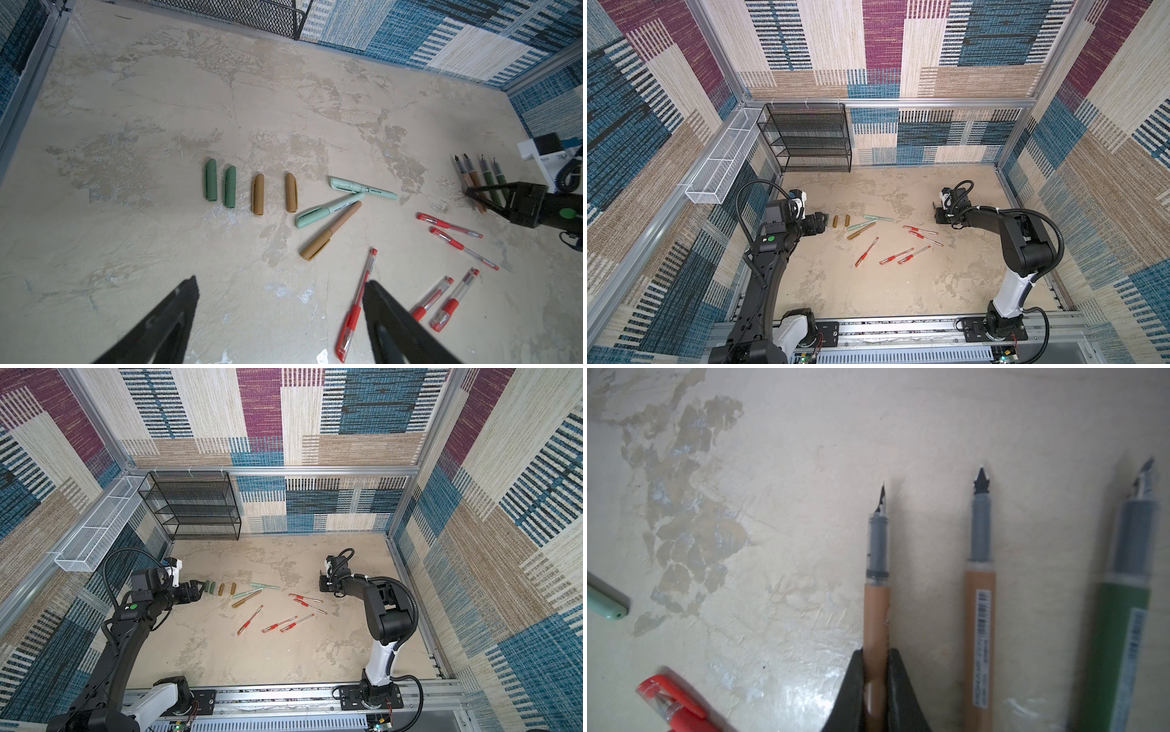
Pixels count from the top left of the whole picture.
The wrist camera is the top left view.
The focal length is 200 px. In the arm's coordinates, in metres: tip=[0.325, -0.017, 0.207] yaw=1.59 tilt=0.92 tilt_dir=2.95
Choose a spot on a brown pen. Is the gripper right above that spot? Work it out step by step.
Brown pen: at (331, 230)
Spot straight below the gripper: (239, 282)
Error right in the image ≈ 0.132 m
Error up in the image ≈ 0.065 m
Image right, in the arm's axes = (cos(yaw), sin(yaw)) = (cos(1.59), sin(1.59)) = (-0.019, 1.000)
Image up, in the arm's axes = (-sin(yaw), cos(yaw)) = (-1.000, -0.019)
Move = error right · image right + error up · image up = 0.132 · (-0.019, 1.000) + 0.065 · (-1.000, -0.019) = (-0.068, 0.131) m
New position = tip + move = (0.325, -0.017) + (-0.068, 0.131) = (0.257, 0.114) m
Length of the move = √((-0.068)² + 0.131²) = 0.148 m
Lined up (within 0.02 m)? 0.148 ≥ 0.02, so no
